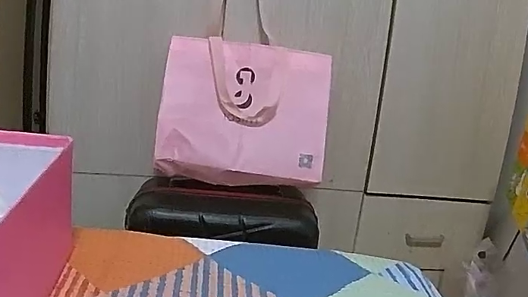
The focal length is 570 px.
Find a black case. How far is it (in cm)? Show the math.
Pixel: (171, 206)
Endpoints: (130, 202), (316, 218)
Size in pixels = √((316 − 130)² + (218 − 202)²) = 187 px
Real size ≈ 34.5 cm
Distance from the camera = focal length × real size / size in pixels = 570 × 34.5 / 187 = 105.2 cm
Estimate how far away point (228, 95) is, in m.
1.042
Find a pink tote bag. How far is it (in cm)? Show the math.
Pixel: (243, 113)
Endpoints: (165, 68), (330, 84)
Size in pixels = √((330 − 165)² + (84 − 68)²) = 166 px
Real size ≈ 31.4 cm
Distance from the camera = focal length × real size / size in pixels = 570 × 31.4 / 166 = 107.8 cm
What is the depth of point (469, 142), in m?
1.244
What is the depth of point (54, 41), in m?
1.066
